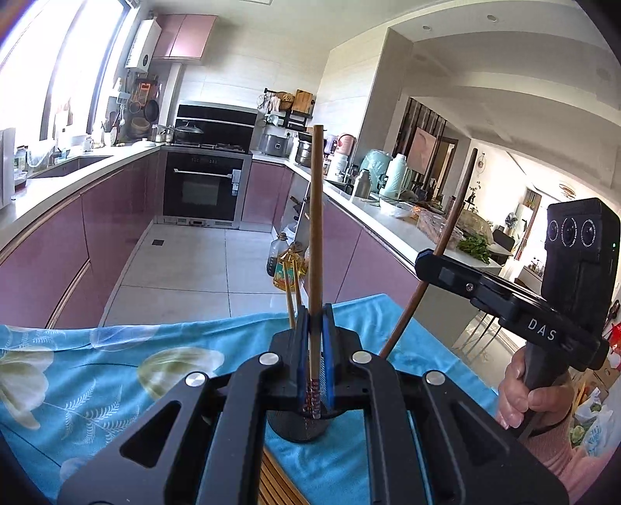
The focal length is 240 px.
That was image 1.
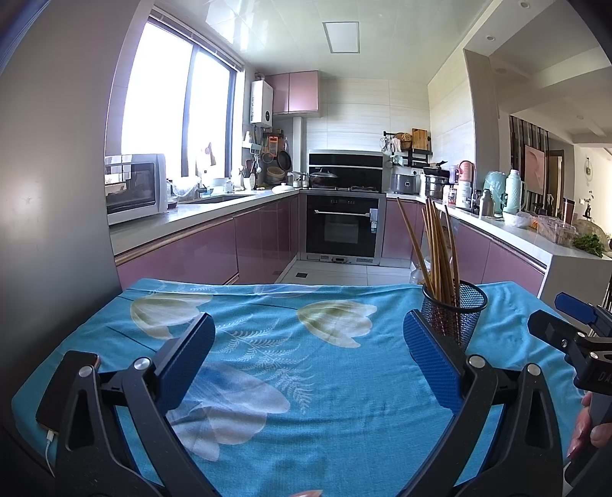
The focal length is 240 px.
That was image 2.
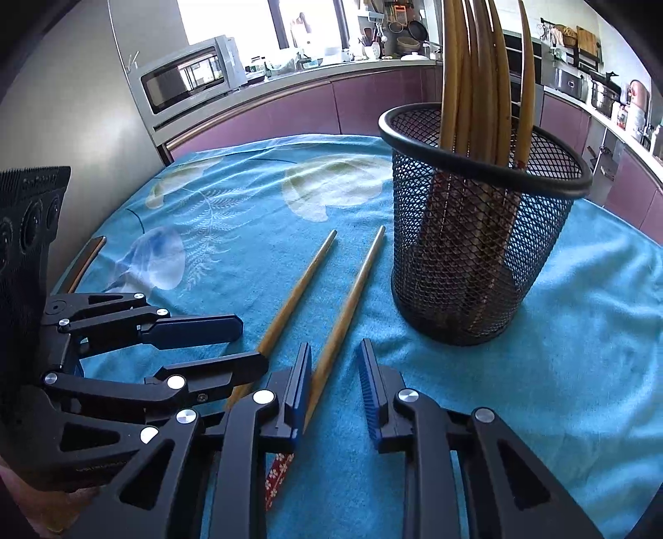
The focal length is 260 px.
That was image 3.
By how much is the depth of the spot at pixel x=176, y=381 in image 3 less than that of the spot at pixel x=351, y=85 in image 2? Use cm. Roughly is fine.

237 centimetres

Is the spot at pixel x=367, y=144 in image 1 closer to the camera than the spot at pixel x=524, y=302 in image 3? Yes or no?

no

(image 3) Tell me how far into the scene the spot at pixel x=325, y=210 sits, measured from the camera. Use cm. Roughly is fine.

21 centimetres

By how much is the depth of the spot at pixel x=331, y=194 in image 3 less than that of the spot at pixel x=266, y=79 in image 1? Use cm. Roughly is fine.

194 centimetres

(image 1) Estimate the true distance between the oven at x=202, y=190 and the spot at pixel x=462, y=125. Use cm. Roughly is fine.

443 centimetres

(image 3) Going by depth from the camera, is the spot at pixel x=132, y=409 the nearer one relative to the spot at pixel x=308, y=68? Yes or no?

yes

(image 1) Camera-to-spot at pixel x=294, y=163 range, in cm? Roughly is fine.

212 centimetres

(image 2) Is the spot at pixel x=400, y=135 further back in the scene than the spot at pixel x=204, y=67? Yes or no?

yes

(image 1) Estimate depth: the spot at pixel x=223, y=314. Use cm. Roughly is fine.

135 centimetres

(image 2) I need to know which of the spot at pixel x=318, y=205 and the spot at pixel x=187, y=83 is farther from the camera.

the spot at pixel x=318, y=205

